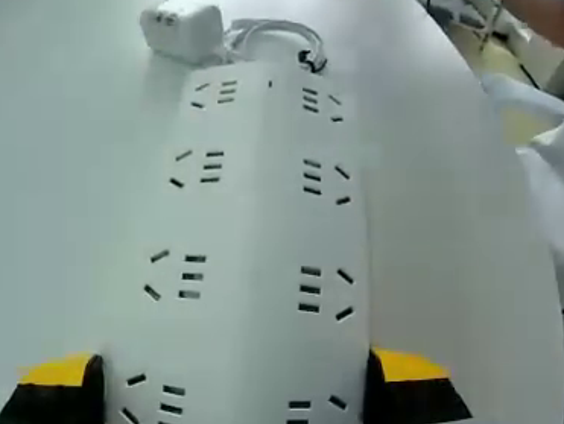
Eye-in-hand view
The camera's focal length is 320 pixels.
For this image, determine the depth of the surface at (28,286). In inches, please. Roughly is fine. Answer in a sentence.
The surface at (28,286) sits about 5 inches away.
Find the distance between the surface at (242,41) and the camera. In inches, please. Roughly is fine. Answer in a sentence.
The camera is 8 inches from the surface at (242,41).
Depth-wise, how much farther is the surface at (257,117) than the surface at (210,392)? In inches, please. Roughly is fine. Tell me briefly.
Estimated 2 inches.
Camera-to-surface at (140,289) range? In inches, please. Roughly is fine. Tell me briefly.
Maybe 4 inches.
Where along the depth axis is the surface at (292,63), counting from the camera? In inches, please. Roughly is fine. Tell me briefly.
About 8 inches from the camera.
